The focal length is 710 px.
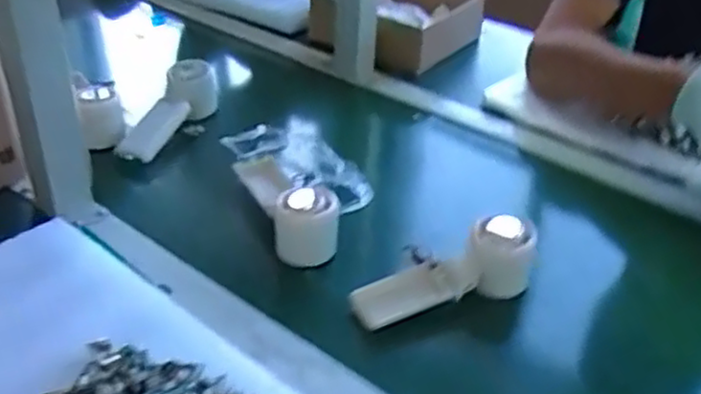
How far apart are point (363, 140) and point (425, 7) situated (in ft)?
0.79

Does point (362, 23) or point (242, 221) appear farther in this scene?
point (362, 23)

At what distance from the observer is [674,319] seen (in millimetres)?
824

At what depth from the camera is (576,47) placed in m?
0.86

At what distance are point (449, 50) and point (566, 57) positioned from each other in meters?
0.21

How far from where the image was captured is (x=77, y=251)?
0.59 metres

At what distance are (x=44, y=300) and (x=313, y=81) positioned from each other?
25.77 inches

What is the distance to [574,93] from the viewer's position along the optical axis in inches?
35.33

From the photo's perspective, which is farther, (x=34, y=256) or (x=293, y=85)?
(x=293, y=85)

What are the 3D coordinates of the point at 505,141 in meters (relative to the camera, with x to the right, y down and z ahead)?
(0.197, -0.071, 0.908)

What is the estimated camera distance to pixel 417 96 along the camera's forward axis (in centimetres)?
96.4

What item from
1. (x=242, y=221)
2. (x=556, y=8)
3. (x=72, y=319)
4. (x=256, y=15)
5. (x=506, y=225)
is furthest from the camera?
(x=256, y=15)

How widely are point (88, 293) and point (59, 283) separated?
2.7 cm

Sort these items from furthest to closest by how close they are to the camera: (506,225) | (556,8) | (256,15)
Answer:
(256,15) → (556,8) → (506,225)

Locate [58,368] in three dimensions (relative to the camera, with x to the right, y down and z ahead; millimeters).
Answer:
(-202, 119, 494)

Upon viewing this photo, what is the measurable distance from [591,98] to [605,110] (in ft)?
0.08

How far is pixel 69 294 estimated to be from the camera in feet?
1.82

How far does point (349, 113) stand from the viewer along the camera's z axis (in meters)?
1.16

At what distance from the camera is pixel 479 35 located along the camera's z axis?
114.2 cm

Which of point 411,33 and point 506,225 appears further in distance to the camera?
point 411,33

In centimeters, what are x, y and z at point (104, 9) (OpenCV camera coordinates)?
(-50.2, -38.4, 145.7)

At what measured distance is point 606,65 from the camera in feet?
2.76

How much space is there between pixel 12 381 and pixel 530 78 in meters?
0.70
